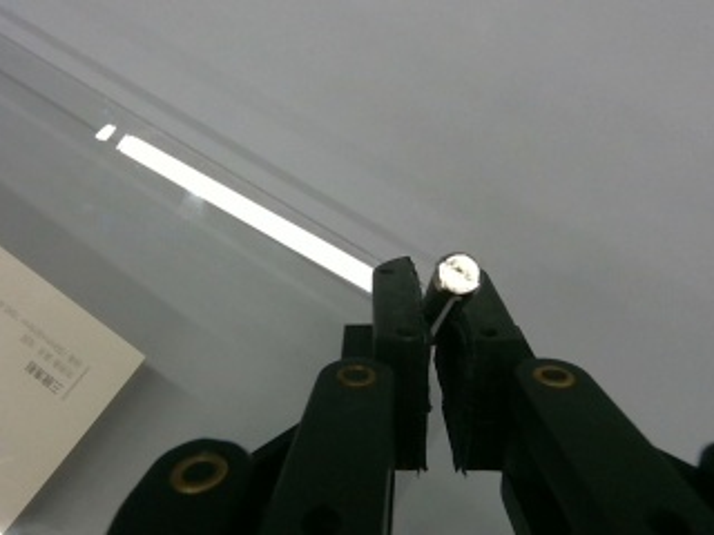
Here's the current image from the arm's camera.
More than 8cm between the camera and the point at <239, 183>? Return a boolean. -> true
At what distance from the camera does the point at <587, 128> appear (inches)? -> 6.8in
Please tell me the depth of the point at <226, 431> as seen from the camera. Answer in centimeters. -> 13.4cm
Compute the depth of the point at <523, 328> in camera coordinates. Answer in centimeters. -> 14.4cm
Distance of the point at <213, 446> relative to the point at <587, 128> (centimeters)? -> 16.7cm
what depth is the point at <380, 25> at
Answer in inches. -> 7.4in
